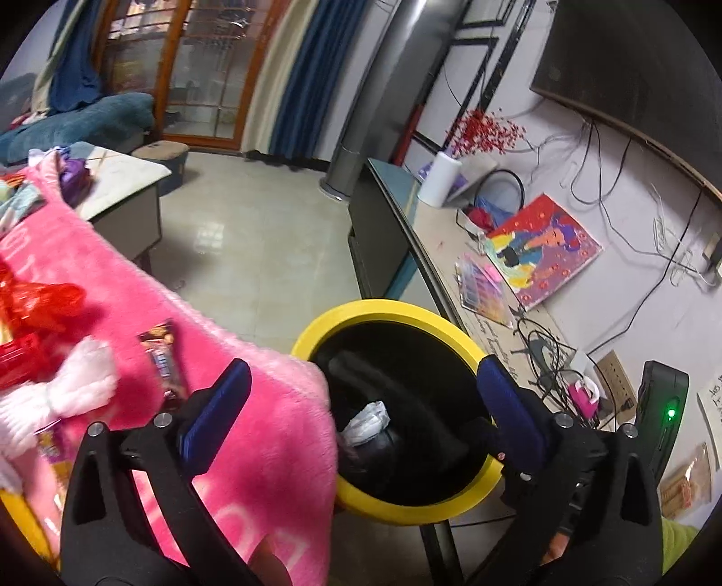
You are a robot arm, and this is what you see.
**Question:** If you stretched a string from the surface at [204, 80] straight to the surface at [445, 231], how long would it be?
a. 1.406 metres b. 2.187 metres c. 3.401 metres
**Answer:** b

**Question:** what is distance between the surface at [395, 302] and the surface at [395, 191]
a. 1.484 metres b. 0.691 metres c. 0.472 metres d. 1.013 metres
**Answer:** b

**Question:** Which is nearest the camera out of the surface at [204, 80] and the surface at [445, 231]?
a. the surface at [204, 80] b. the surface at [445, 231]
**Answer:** b

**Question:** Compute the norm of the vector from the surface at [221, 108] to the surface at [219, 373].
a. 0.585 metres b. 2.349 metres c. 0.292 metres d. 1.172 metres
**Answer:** b

